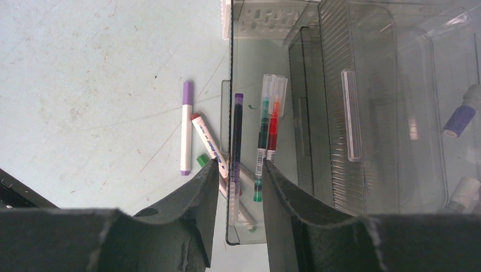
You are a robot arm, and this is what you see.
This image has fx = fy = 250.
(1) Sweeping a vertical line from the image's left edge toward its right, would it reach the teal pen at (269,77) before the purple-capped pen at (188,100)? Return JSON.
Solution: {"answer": "no"}
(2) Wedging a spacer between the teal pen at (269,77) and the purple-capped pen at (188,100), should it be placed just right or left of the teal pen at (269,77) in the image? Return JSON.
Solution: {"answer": "left"}
